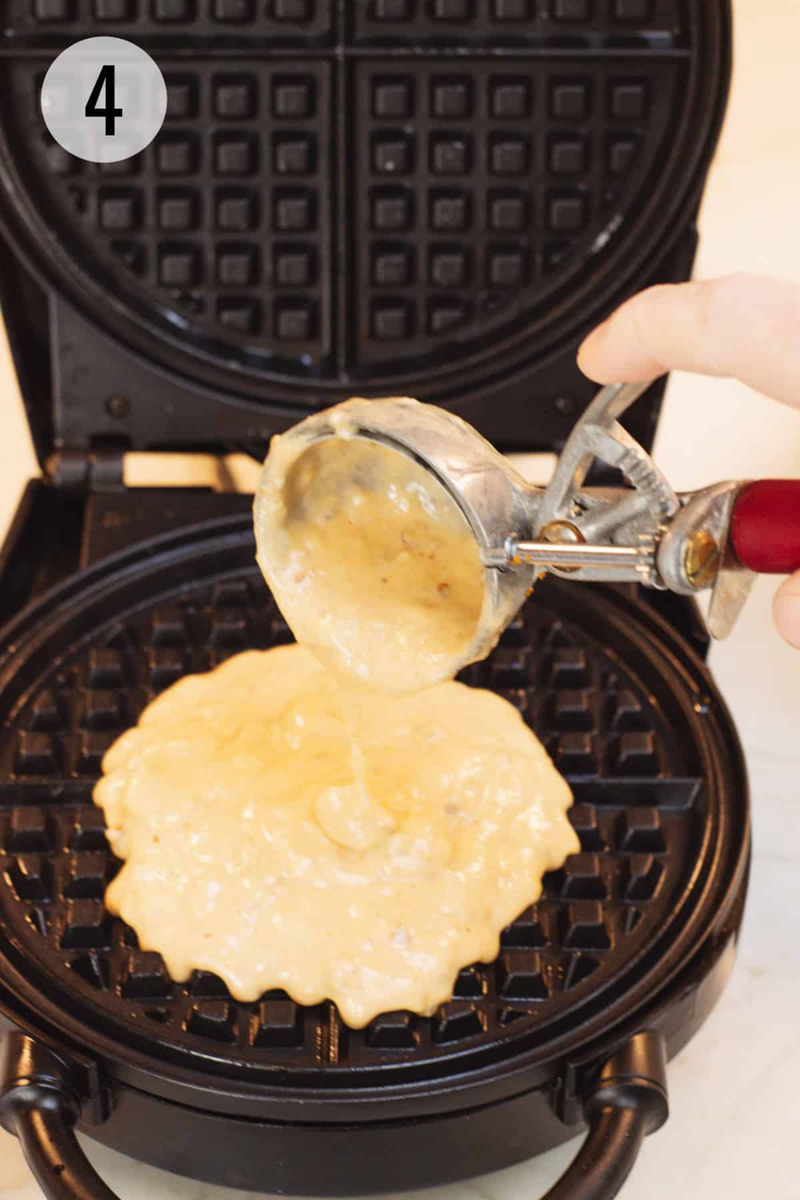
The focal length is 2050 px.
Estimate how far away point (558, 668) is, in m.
0.661
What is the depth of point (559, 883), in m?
0.603
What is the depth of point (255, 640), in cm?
68.0
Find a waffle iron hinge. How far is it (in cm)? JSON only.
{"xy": [87, 469], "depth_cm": 70.8}
